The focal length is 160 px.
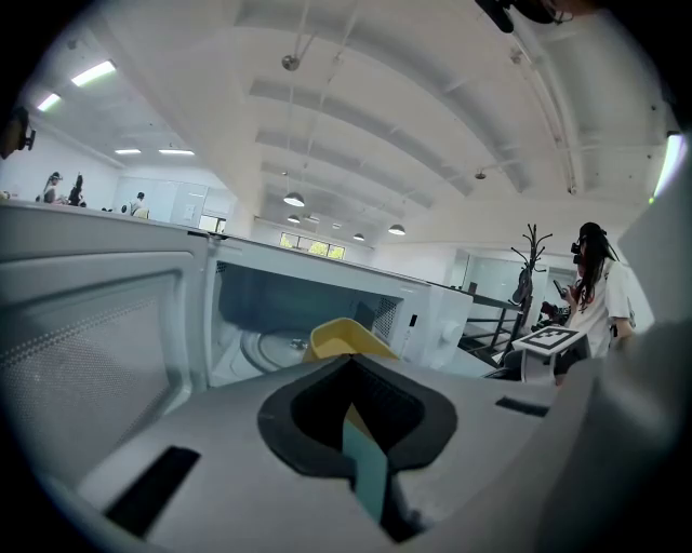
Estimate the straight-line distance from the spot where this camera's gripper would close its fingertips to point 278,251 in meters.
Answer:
0.152

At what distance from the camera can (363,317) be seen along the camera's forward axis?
1.285ft

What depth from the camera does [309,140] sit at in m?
3.105

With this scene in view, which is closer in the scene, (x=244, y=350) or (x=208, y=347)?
(x=208, y=347)

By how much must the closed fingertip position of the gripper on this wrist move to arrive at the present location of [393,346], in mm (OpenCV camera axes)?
(70, 72, 159)

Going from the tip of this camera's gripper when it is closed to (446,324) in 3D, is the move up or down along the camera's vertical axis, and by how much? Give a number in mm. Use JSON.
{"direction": "down", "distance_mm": 33}

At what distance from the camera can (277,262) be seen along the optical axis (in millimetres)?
196

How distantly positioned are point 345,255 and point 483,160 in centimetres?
556.8

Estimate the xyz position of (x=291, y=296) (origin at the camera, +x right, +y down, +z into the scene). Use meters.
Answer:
(-0.163, 0.060, 0.446)

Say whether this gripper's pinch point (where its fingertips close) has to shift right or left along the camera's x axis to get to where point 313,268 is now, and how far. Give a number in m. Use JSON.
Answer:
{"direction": "left", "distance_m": 0.055}

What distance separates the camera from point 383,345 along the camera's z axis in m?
0.225

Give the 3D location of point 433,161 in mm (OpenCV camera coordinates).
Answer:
(1908, -2589, 3022)

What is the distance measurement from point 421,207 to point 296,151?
13.492 feet

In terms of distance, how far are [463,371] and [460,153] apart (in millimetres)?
3964

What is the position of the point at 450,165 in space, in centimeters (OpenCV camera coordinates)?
(231.4, -250.6, 295.9)

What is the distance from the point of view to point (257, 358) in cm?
26.6

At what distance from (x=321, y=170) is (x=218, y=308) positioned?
4.978m

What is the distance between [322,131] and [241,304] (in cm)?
410.0

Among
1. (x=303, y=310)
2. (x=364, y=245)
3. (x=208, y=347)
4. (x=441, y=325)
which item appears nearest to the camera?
(x=208, y=347)

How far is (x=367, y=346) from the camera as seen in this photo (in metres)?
0.241

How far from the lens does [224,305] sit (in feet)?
0.789

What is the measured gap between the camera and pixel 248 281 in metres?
0.383

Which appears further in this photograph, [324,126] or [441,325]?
[324,126]

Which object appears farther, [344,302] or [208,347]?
[344,302]

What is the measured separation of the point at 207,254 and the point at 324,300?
343 millimetres

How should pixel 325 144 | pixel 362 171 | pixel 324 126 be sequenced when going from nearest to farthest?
pixel 324 126, pixel 325 144, pixel 362 171

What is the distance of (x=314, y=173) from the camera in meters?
4.299
